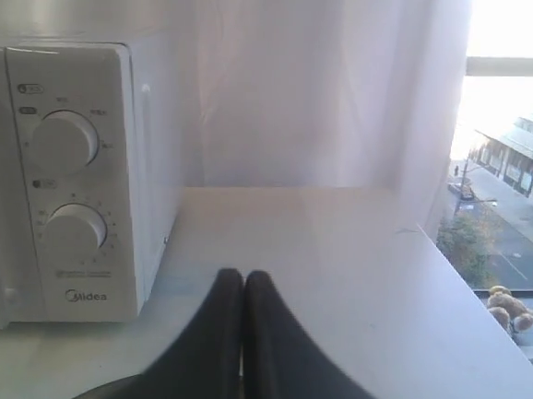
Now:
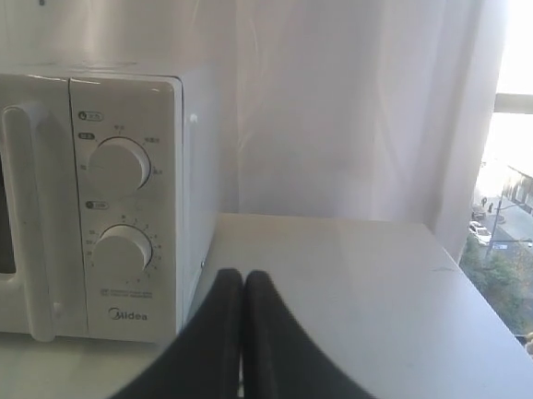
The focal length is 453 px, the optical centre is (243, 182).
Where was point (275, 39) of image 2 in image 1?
[234, 5]
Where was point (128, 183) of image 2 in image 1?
[76, 159]
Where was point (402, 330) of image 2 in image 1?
[366, 295]
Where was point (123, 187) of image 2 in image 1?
[70, 164]
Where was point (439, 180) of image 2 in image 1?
[402, 146]
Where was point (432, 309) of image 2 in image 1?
[395, 273]
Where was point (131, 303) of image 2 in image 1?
[89, 284]
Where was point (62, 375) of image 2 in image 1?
[20, 361]
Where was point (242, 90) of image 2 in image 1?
[202, 60]
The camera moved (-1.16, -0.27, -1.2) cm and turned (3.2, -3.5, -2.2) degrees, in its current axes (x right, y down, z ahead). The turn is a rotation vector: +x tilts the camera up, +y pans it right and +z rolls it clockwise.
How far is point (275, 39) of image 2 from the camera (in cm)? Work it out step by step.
Match in image 1: (234, 5)
Lens distortion: small
With the camera's turn undone = (234, 5) rotated by (-3.2, 3.5, 2.2) degrees = (268, 34)
Parallax in x = 268 - 275 = -7 px, too small to triangulate
Estimated depth ≈ 70.0 cm
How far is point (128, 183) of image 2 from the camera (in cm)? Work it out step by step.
Match in image 1: (76, 159)
Lens distortion: small
With the camera's turn undone = (76, 159) rotated by (-3.2, 3.5, 2.2) degrees = (108, 179)
Parallax in x = 108 - 128 = -20 px
Pixels from centre = 108 - 243 = -135 px
Depth = (focal length × move right - pixels from centre × move ahead) / parallax = (453 × (-1.16) - (-135) × (-1.2)) / (-20) = (-525.48 - 162) / (-20) = -687.48 / (-20) = 34.4 cm
